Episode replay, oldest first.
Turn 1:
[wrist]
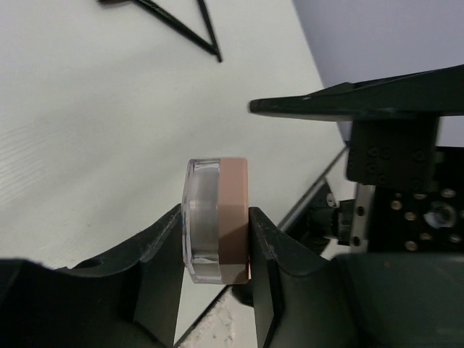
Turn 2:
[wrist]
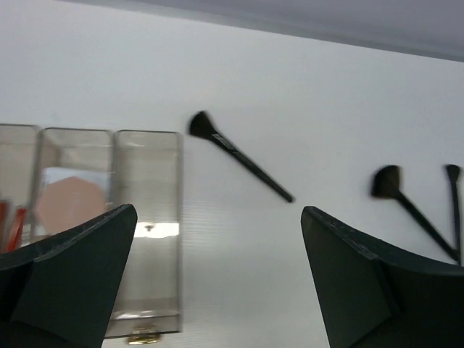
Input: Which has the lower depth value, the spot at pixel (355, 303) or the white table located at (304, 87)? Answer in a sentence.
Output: The spot at pixel (355, 303) is in front.
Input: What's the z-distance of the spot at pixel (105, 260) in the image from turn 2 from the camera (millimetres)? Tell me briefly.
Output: 114 mm or so.
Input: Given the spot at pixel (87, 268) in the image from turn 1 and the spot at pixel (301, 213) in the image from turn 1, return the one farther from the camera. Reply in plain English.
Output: Probably the spot at pixel (301, 213) in the image from turn 1.
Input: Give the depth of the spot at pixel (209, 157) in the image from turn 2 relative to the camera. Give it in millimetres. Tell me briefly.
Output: 410 mm or so.
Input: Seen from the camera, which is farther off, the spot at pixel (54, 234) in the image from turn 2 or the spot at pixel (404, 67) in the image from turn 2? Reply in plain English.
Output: The spot at pixel (404, 67) in the image from turn 2, I'd say.
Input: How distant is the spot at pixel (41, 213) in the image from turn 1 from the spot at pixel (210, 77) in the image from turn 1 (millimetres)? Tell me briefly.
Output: Approximately 296 mm.
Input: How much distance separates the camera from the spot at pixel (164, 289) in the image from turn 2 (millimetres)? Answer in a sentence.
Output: It's 357 mm away.
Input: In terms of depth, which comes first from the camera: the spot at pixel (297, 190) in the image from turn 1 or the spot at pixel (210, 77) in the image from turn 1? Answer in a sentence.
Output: It's the spot at pixel (210, 77) in the image from turn 1.
